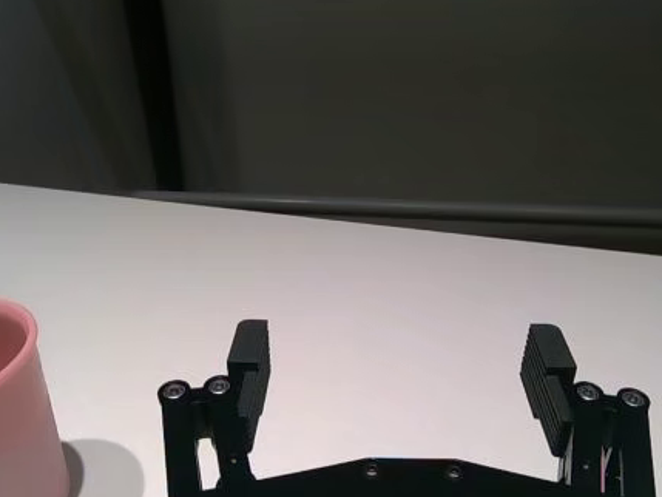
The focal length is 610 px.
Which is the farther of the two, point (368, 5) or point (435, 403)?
point (368, 5)

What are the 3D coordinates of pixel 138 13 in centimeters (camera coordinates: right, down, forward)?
(-28.8, -35.3, 93.0)

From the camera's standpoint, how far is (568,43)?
0.832 m

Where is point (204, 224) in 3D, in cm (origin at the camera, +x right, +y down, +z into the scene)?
(-9.9, -1.9, 48.3)

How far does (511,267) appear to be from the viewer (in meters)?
0.415

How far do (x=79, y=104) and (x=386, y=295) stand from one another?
0.600 meters

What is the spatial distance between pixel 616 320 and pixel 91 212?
40.4 centimetres

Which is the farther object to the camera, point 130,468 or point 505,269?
point 505,269

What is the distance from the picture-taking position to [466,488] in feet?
0.357

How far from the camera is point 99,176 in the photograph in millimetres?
869

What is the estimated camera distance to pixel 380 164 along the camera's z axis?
0.963 meters

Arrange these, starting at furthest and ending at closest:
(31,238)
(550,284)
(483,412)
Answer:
1. (31,238)
2. (550,284)
3. (483,412)

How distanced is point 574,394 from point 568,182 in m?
0.859

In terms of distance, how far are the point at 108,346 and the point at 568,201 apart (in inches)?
31.08

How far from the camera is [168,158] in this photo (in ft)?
3.417

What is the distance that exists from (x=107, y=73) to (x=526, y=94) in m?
0.601

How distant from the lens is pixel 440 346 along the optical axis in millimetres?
344

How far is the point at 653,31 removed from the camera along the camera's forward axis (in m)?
0.808

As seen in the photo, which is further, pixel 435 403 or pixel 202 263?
pixel 202 263

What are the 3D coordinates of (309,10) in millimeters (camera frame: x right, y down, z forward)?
(-30, -334, 862)

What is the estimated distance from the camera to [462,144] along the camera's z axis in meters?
0.925

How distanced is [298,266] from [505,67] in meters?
0.579

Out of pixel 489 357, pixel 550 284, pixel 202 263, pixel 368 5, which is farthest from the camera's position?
pixel 368 5
